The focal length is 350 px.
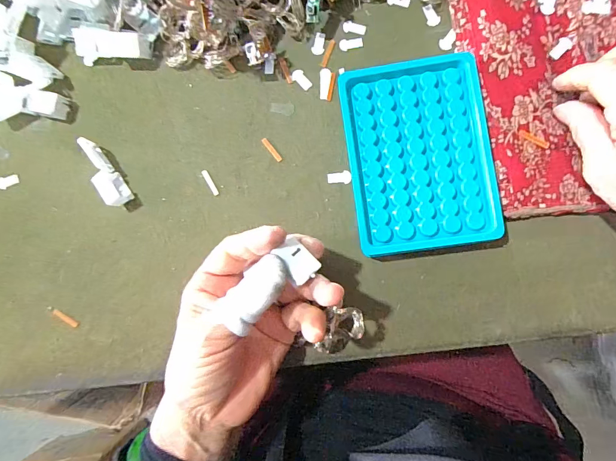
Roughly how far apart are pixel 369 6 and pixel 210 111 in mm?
148

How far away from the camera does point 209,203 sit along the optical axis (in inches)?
10.80

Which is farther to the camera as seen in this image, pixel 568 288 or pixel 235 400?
pixel 568 288

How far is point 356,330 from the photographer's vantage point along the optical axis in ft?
0.750

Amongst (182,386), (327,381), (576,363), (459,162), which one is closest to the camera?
(182,386)

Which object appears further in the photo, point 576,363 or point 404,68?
point 576,363

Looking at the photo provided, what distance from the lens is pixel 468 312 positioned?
9.96 inches

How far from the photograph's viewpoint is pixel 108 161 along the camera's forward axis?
0.928ft

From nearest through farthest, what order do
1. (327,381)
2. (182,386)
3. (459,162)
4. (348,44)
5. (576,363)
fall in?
(182,386), (459,162), (348,44), (327,381), (576,363)

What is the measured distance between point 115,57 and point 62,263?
0.170 meters

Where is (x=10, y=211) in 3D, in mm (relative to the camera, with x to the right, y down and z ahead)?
(-241, -15, 287)

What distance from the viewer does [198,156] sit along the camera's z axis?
276 millimetres

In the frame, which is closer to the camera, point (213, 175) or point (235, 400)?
point (235, 400)

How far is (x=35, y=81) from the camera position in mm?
282

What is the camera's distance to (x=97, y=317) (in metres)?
0.277

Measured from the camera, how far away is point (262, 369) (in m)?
0.224

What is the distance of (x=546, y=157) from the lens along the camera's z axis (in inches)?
9.68

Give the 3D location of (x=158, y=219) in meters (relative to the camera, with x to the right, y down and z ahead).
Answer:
(-0.117, -0.009, 0.277)

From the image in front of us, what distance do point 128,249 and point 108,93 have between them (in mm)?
129

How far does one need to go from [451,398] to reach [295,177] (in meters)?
0.254

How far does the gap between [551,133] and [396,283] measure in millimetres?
151

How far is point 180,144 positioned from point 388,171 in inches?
6.34

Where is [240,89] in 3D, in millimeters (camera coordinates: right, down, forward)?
(-53, -111, 277)
